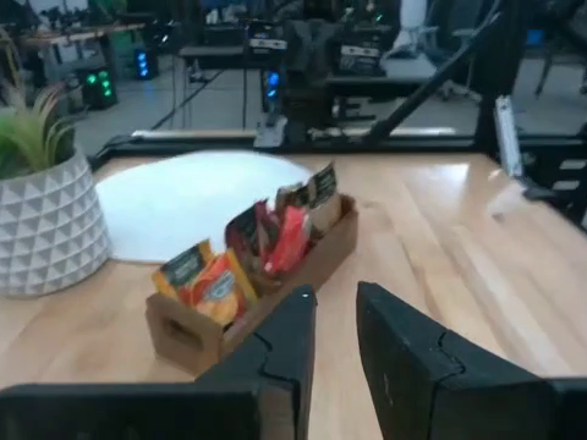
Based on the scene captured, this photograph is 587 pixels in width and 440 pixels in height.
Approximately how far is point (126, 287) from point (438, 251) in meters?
0.349

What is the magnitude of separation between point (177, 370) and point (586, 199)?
0.842m

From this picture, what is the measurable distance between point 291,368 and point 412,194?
1.873ft

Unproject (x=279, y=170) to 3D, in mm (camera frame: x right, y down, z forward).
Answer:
(-24, -86, 695)

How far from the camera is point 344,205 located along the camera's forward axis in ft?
1.465

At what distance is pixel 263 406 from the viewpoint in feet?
0.117

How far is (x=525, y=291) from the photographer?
0.392 meters

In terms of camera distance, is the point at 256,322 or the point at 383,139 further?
the point at 383,139

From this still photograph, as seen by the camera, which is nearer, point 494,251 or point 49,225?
point 49,225

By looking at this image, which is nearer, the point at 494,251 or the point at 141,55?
the point at 494,251

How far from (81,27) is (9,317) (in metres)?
5.364

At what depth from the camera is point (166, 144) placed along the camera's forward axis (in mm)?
803

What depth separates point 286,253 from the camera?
346 millimetres

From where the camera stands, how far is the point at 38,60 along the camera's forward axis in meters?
4.452

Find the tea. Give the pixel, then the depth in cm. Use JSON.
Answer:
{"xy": [267, 238], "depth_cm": 35.4}

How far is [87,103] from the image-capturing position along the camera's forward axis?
15.904 ft

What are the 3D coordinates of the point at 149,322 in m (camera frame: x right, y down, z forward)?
(-0.113, 0.080, 0.311)

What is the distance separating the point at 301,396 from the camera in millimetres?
65
